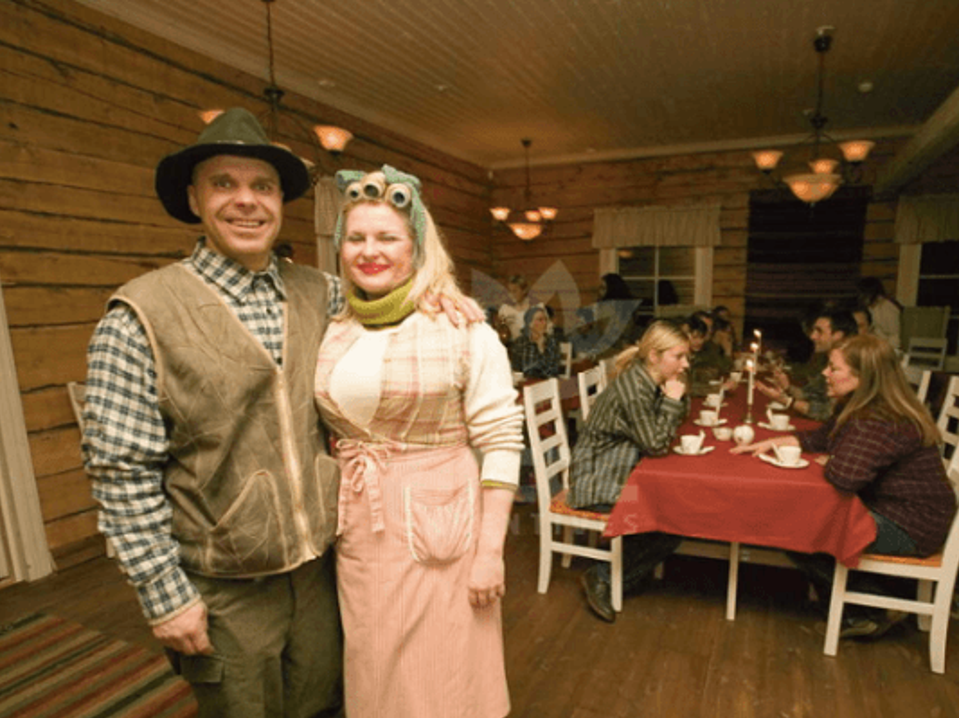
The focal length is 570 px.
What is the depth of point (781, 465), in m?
2.178
